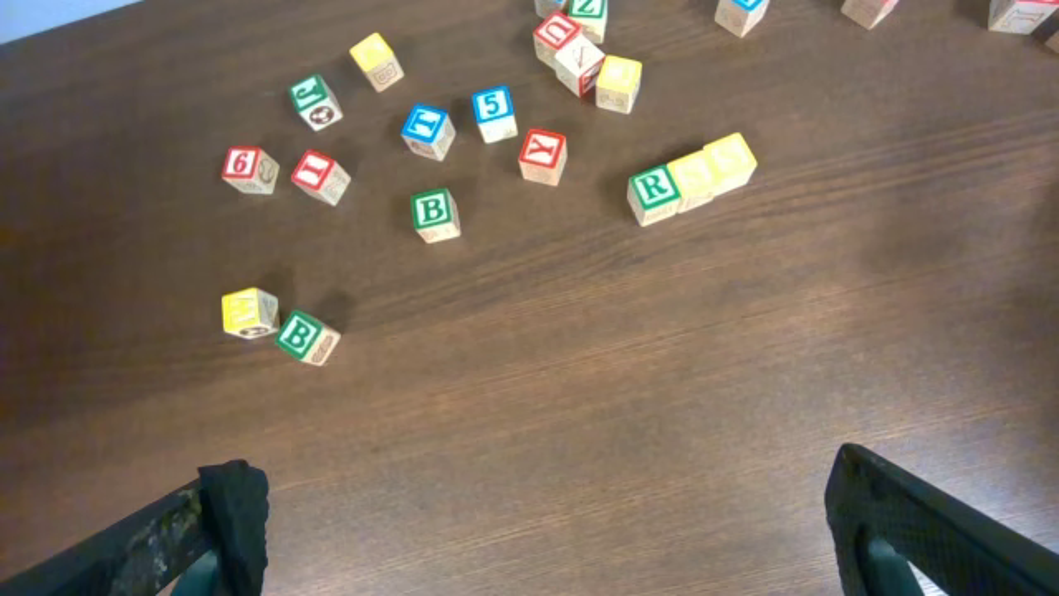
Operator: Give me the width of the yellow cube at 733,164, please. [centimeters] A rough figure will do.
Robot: It's about 3 cm across.
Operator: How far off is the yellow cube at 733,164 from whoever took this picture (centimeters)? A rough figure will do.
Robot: That's 40 cm.
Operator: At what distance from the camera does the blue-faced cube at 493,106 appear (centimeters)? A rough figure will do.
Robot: 44 cm or so.
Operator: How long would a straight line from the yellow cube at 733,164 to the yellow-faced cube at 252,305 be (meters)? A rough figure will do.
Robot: ~0.38 m
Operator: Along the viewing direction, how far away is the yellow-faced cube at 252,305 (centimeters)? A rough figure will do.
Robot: It's about 42 cm away.
